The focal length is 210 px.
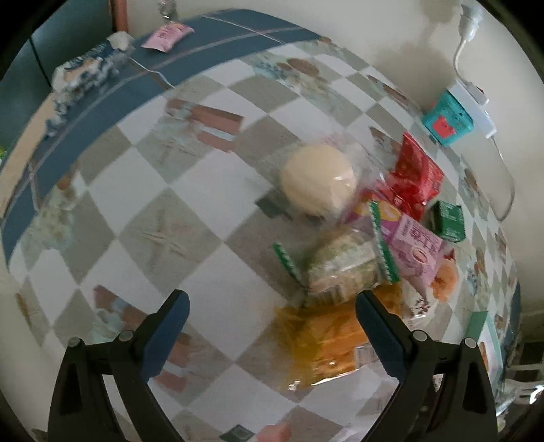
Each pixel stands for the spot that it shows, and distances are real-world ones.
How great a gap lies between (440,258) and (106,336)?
29.1 cm

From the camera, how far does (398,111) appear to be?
0.26 m

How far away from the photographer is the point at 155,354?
6.4 cm

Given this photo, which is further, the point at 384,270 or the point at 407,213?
the point at 407,213

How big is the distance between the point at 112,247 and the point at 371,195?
0.22 m

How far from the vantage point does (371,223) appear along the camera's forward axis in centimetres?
13.4

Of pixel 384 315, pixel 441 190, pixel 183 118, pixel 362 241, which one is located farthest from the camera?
pixel 441 190

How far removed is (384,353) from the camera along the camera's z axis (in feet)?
0.23

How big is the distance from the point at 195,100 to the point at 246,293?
20.3 cm

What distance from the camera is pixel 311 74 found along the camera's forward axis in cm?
23.3

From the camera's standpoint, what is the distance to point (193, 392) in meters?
0.12

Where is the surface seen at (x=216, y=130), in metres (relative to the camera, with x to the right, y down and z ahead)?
(-0.052, -0.099, 0.177)

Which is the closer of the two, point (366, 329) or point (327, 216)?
point (366, 329)

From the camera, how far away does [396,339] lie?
0.210ft

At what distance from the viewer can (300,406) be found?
128 millimetres

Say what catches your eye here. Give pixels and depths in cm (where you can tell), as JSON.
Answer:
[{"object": "green-edged cake pack", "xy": [343, 268], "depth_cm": 12.9}, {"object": "pale round bun", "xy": [318, 179], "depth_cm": 13.7}, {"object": "blue-white wrapper", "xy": [85, 73]}, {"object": "yellow pack", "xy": [326, 340], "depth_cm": 10.9}, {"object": "pink pack", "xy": [414, 248], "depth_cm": 13.3}, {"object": "pink sachet", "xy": [168, 35]}]

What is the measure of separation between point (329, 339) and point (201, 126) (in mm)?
206

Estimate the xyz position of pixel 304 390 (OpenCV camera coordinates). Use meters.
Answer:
(0.027, 0.127, 0.133)
